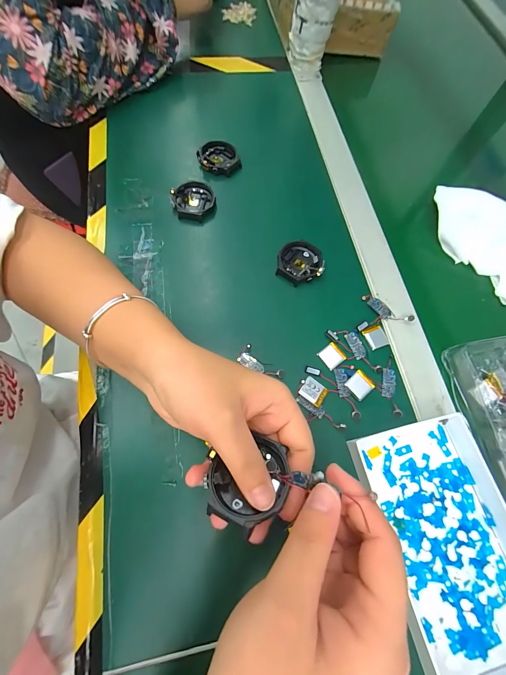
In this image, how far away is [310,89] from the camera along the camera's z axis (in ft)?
1.450

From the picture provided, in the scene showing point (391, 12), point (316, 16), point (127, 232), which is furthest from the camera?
point (391, 12)

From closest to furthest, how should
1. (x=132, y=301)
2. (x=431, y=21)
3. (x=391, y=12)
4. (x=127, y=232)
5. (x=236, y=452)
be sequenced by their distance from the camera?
(x=236, y=452), (x=132, y=301), (x=127, y=232), (x=391, y=12), (x=431, y=21)

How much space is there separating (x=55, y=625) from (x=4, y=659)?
133 millimetres

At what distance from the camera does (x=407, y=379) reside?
0.286 metres

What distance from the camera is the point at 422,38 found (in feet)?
2.550

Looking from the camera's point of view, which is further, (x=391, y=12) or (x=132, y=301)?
(x=391, y=12)

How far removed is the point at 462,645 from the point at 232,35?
31.55 inches

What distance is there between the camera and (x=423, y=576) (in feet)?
0.733

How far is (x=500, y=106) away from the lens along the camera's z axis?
22.74 inches

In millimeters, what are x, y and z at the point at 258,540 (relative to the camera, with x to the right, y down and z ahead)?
(3, 111, 157)

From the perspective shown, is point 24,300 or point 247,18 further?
point 247,18

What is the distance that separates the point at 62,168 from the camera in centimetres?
54.2

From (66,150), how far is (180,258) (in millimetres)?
413

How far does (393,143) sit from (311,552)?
1.307 m

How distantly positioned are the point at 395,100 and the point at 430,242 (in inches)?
34.39

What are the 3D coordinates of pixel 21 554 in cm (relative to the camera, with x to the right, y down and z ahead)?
(-15.6, 14.6, 19.4)

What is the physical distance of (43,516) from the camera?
220 mm

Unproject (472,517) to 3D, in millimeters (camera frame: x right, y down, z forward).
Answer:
(183, 149, 239)

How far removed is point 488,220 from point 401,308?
163 millimetres

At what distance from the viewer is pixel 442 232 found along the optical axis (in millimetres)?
337

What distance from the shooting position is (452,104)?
91.9cm

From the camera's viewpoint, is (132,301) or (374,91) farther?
(374,91)
